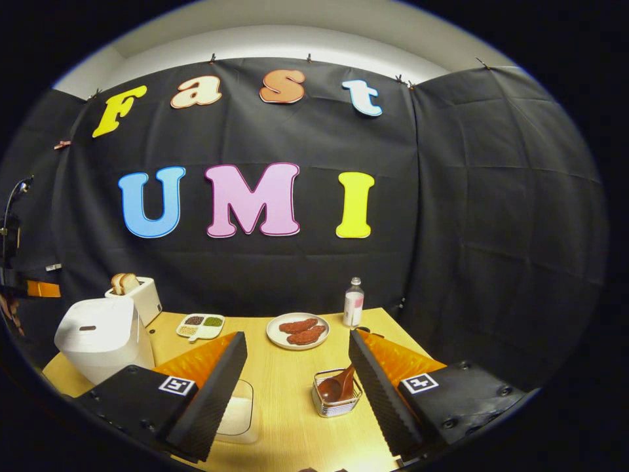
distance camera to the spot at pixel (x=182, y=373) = 0.067 m
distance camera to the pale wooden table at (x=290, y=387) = 0.355 m
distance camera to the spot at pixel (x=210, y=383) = 0.065 m
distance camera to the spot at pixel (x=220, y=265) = 0.735 m
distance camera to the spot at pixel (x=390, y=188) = 0.908 m
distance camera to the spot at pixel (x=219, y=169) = 0.685 m
